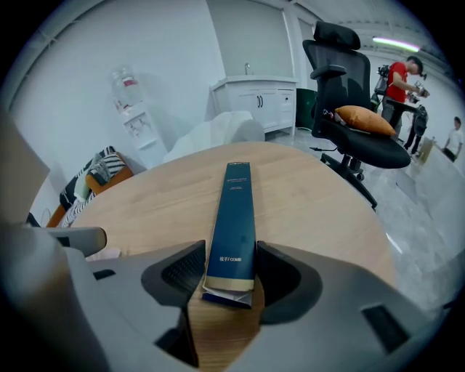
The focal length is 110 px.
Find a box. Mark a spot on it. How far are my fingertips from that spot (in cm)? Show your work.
Where the fingertips would meet: at (225, 240), depth ~ 10.7 cm
Box: at (232, 226), depth ~ 10.4 cm
Forward = object depth - fingertip depth = 10.4 - 10.7 = -0.3 cm
Right of the fingertips ~ 0.7 cm
Down from the fingertips ~ -1.7 cm
Total distance = sqrt(forward**2 + right**2 + down**2) = sqrt((-0.3)**2 + 0.7**2 + (-1.7)**2) = 1.9 cm
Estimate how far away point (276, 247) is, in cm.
7.9
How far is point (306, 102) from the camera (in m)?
1.16
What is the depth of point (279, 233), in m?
0.11
